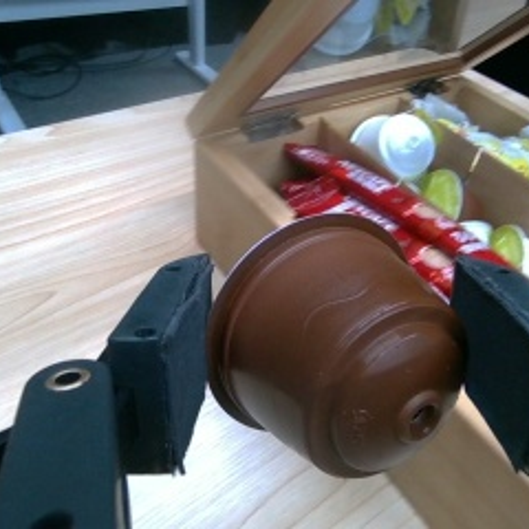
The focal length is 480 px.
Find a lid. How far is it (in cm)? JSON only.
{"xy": [444, 29], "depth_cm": 29.2}
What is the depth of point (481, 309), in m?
0.082
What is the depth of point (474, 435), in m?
0.158
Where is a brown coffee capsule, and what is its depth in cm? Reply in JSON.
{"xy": [338, 340], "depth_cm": 6.9}
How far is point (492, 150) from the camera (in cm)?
31.2
